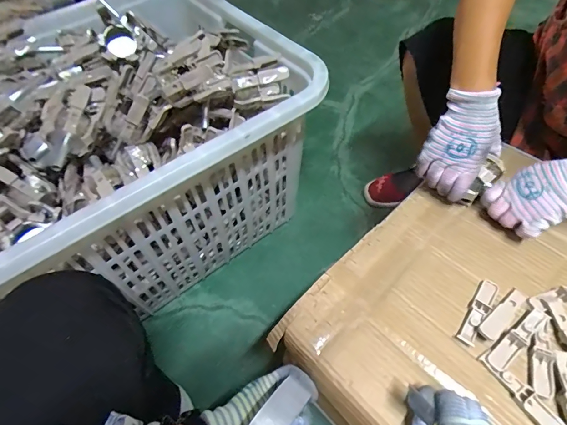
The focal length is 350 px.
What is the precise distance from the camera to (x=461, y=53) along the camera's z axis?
482 millimetres

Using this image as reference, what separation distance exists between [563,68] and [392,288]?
1.418 feet

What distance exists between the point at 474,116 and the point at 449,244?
0.583 feet

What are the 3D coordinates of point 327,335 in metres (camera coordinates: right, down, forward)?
(0.055, 0.152, 0.439)

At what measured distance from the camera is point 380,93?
1.218 metres

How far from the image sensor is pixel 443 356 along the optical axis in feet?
1.373

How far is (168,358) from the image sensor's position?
73.4cm

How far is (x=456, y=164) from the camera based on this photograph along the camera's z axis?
492 mm

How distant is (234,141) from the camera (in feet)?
1.648

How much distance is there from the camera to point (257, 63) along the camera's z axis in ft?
1.996

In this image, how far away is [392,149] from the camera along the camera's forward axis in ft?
3.462

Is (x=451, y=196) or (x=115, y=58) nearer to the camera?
(x=451, y=196)

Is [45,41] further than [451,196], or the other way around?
[45,41]

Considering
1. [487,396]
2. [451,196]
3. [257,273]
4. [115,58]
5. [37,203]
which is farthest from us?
[257,273]

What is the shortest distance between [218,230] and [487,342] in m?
0.474

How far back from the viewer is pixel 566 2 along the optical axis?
593mm

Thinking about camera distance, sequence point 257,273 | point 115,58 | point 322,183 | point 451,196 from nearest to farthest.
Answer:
point 451,196
point 115,58
point 257,273
point 322,183

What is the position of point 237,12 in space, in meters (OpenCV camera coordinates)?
(-0.092, -0.397, 0.704)

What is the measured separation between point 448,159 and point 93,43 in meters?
0.664

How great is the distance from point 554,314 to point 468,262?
0.110 meters

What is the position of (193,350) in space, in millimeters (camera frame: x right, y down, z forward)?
(-189, 288, 739)

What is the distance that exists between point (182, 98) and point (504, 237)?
0.535 metres

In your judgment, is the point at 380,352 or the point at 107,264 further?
the point at 107,264
